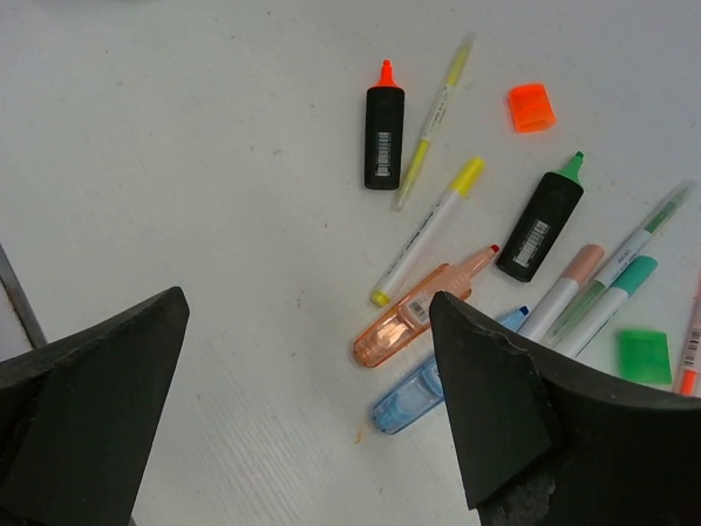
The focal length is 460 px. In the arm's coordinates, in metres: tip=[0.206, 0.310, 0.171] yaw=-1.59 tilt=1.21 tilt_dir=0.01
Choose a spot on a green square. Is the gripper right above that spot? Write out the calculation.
Green square: at (645, 355)
Going straight down, the gripper lands at: (331, 352)
Error right in the image ≈ 0.189 m
Error up in the image ≈ -0.002 m
Image right, in the arm's axes = (cos(yaw), sin(yaw)) = (cos(-1.59), sin(-1.59)) = (-0.019, -1.000)
Image up, in the arm's axes = (-sin(yaw), cos(yaw)) = (1.000, -0.019)
Move = error right · image right + error up · image up = 0.189 · (-0.019, -1.000) + (-0.002) · (1.000, -0.019) = (-0.006, -0.189) m
New position = tip + move = (0.206, 0.310) + (-0.006, -0.189) = (0.200, 0.121) m
Length of the move = √((-0.006)² + (-0.189)²) = 0.189 m
Lined up (within 0.02 m)? 0.189 ≥ 0.02, so no
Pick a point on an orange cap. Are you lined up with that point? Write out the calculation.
Orange cap: at (532, 115)
Going straight down, the gripper lands at: (331, 352)
Error right in the image ≈ 0.141 m
Error up in the image ≈ 0.161 m
Image right, in the arm's axes = (cos(yaw), sin(yaw)) = (cos(-1.59), sin(-1.59)) = (-0.019, -1.000)
Image up, in the arm's axes = (-sin(yaw), cos(yaw)) = (1.000, -0.019)
Move = error right · image right + error up · image up = 0.141 · (-0.019, -1.000) + 0.161 · (1.000, -0.019) = (0.158, -0.144) m
New position = tip + move = (0.206, 0.310) + (0.158, -0.144) = (0.364, 0.166) m
Length of the move = √(0.158² + (-0.144)²) = 0.214 m
Lined up (within 0.02 m)? 0.214 ≥ 0.02, so no
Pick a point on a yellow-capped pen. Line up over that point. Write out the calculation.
Yellow-capped pen: at (462, 54)
Going straight down, the gripper lands at: (331, 352)
Error right in the image ≈ 0.099 m
Error up in the image ≈ 0.222 m
Image right, in the arm's axes = (cos(yaw), sin(yaw)) = (cos(-1.59), sin(-1.59)) = (-0.019, -1.000)
Image up, in the arm's axes = (-sin(yaw), cos(yaw)) = (1.000, -0.019)
Move = error right · image right + error up · image up = 0.099 · (-0.019, -1.000) + 0.222 · (1.000, -0.019) = (0.220, -0.103) m
New position = tip + move = (0.206, 0.310) + (0.220, -0.103) = (0.426, 0.207) m
Length of the move = √(0.220² + (-0.103)²) = 0.243 m
Lined up already (within 0.02 m)? 0.243 ≥ 0.02, so no
